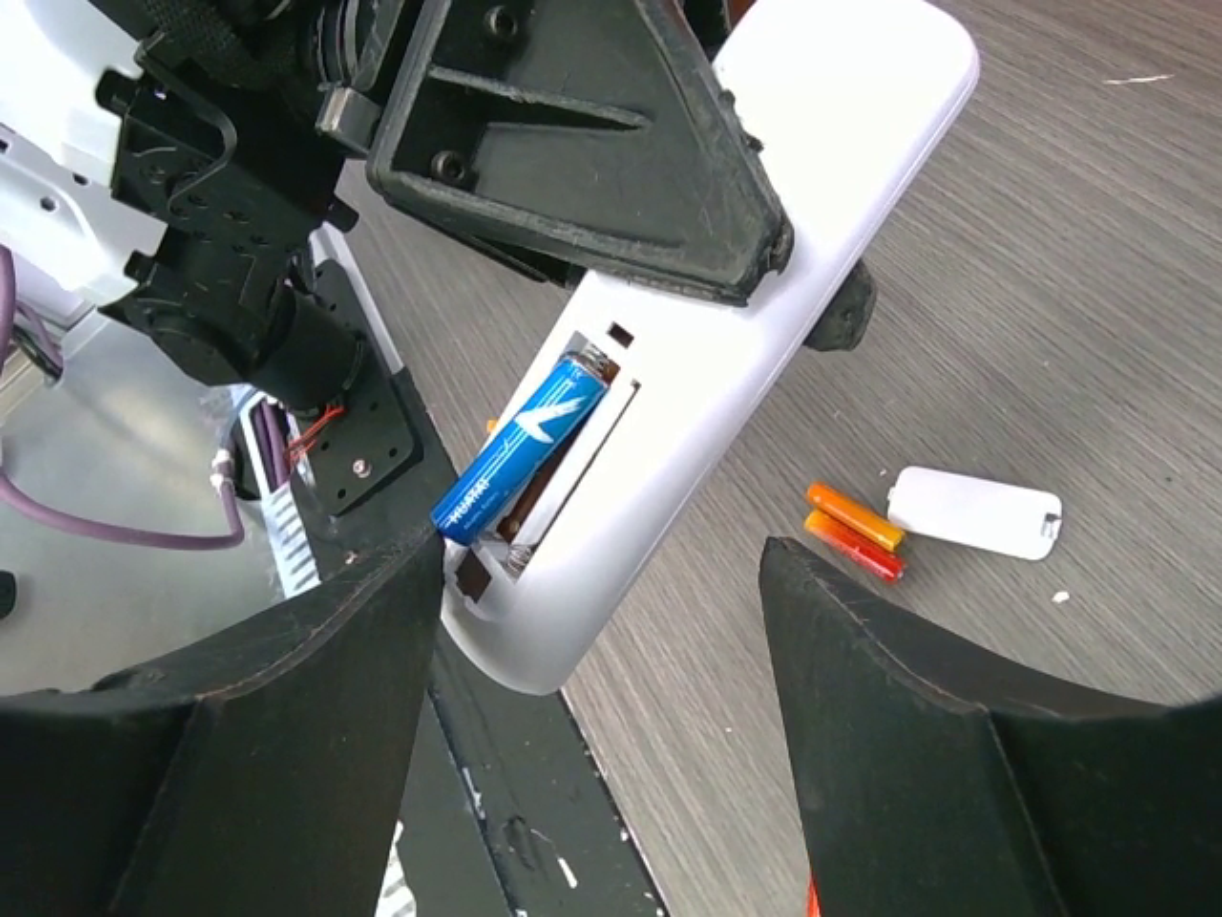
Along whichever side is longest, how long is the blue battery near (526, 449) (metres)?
0.045 m
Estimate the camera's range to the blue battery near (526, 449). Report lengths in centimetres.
13.8 cm
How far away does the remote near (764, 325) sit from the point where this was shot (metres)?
0.121 m
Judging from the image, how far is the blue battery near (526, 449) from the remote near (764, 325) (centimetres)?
4.8 cm
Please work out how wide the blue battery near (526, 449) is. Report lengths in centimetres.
1.0 cm
